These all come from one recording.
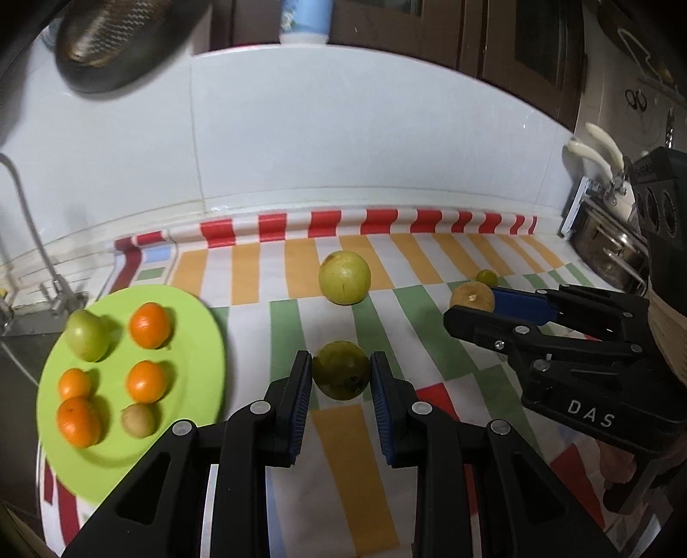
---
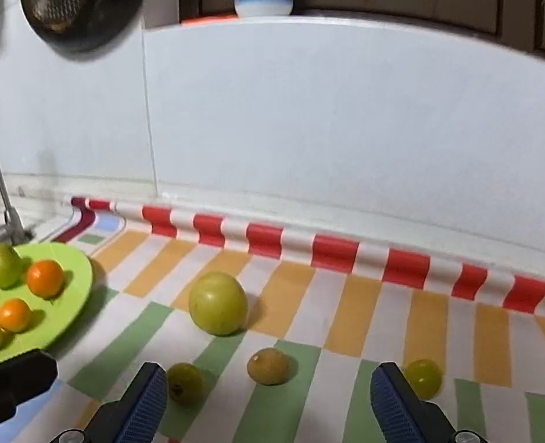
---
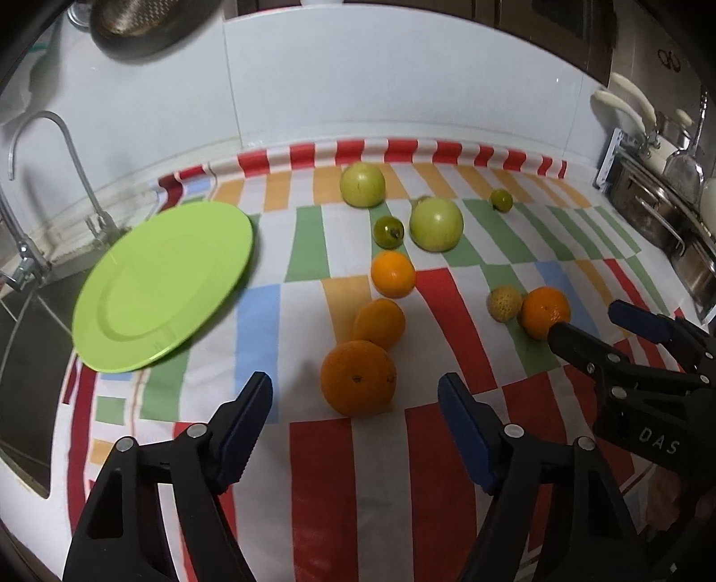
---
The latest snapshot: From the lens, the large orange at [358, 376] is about 13.2 centimetres away.
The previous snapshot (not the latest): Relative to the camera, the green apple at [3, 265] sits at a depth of 30.6 centimetres.
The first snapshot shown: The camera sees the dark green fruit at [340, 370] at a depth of 11.3 centimetres.
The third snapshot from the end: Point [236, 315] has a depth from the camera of 23.4 centimetres.
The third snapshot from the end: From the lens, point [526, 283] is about 30.7 centimetres away.
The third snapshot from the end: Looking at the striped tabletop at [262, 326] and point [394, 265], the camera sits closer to the striped tabletop at [262, 326].
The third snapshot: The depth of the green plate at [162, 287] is 21.3 centimetres.
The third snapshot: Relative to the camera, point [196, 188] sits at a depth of 34.0 centimetres.
